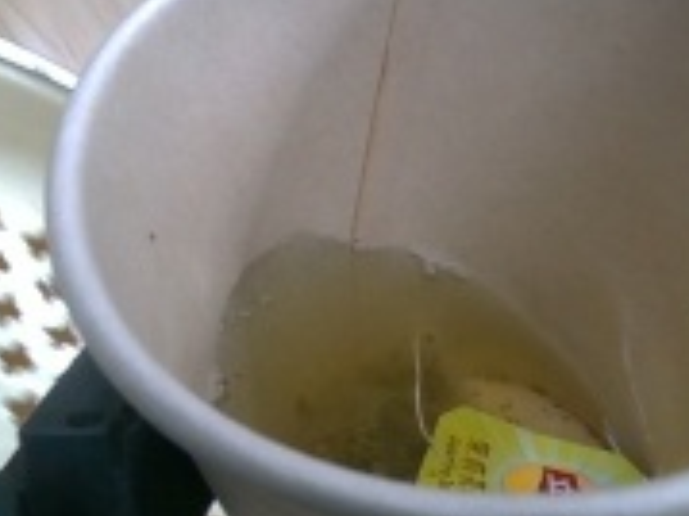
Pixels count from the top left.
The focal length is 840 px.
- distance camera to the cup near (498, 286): 136 millimeters
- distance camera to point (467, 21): 99 millimeters
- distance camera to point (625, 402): 126 millimeters
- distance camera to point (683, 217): 97 millimeters
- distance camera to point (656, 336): 113 millimeters
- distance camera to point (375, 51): 101 millimeters
